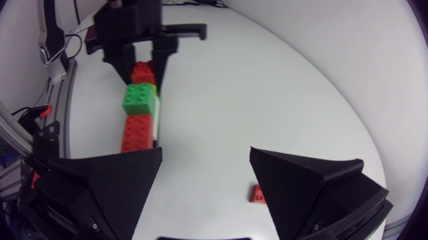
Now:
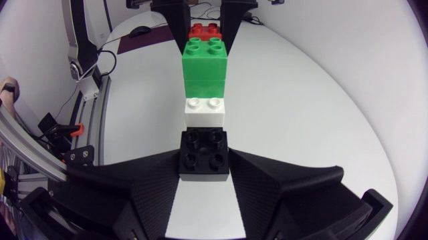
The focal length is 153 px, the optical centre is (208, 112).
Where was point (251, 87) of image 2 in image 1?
[210, 58]
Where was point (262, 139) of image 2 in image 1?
[221, 102]
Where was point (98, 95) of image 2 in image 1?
[65, 78]
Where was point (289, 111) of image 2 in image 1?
[250, 78]
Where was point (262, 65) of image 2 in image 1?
[222, 40]
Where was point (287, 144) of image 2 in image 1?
[249, 106]
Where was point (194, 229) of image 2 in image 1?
[157, 196]
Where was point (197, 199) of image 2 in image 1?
hidden
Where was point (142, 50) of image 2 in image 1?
hidden
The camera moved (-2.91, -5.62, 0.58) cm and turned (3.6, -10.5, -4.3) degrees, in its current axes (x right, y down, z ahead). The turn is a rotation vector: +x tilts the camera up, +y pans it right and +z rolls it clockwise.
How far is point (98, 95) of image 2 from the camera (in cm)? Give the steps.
In image 1: (65, 78)
Lens distortion: too large to triangulate
Estimated depth ≈ 33.3 cm
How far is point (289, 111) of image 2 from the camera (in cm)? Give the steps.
In image 1: (250, 78)
Lens distortion: too large to triangulate
Estimated depth ≈ 37.0 cm
